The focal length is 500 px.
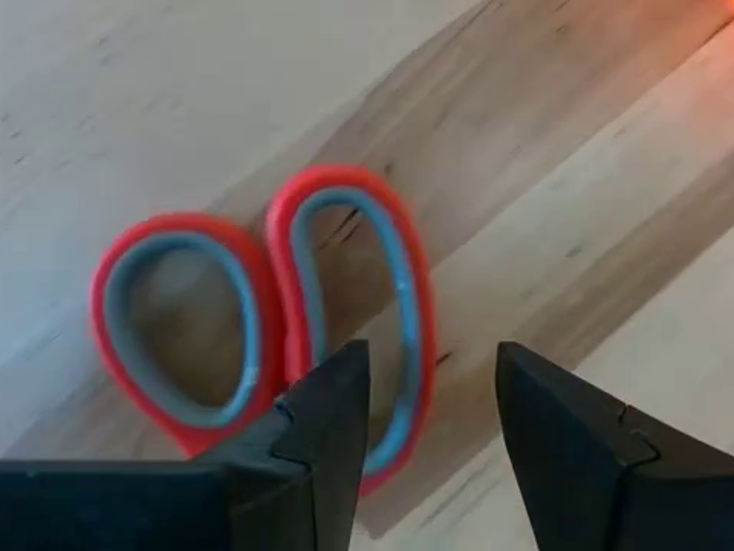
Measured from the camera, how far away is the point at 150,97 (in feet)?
0.376

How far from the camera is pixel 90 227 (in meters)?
0.114

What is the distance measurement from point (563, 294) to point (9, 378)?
0.132 meters

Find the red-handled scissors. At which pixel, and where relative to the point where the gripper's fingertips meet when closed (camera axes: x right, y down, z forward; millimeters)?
(271, 312), offset (-38, -12, 7)

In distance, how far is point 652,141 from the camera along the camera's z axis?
0.127 metres

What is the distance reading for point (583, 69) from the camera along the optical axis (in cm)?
12.4

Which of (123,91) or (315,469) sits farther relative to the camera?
(123,91)

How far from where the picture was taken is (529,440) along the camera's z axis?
83 mm

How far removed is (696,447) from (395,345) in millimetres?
72

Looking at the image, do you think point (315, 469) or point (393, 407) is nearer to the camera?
point (315, 469)

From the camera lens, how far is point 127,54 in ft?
0.373

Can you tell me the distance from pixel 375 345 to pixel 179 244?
51mm

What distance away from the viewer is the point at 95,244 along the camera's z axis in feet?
0.376

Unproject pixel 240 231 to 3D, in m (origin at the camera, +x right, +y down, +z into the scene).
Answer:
(-0.029, -0.010, 0.116)

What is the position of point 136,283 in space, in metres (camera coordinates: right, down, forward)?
(-0.052, 0.002, 0.116)

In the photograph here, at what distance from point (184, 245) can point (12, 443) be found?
5.9 cm

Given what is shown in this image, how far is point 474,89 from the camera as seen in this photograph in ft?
0.399
